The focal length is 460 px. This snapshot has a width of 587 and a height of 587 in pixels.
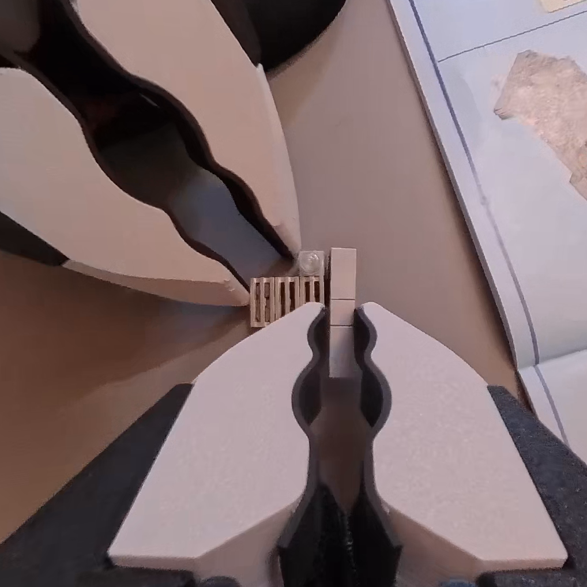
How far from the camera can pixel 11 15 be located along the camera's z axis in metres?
0.124

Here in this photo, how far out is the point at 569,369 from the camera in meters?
0.138

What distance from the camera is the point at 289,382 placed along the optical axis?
95mm

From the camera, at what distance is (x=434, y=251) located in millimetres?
153

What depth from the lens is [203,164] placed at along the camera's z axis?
13.3cm

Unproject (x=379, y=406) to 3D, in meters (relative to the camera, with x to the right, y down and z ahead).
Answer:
(0.018, 0.024, 0.094)

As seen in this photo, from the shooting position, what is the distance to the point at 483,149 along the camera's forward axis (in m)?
0.152

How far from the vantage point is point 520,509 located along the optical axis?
64mm

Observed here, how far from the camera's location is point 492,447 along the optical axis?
0.249ft

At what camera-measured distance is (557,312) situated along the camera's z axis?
13.8 cm
